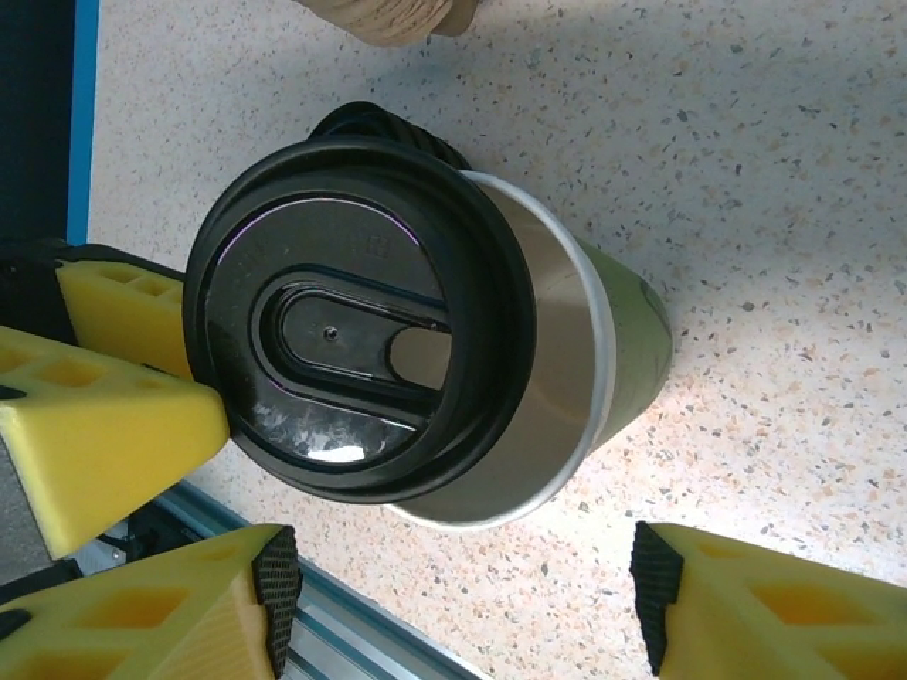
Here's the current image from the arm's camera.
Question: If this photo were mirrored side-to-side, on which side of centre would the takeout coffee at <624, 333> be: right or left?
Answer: left

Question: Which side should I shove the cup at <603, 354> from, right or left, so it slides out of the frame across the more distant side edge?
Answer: right

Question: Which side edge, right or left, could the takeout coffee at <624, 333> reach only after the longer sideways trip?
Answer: left

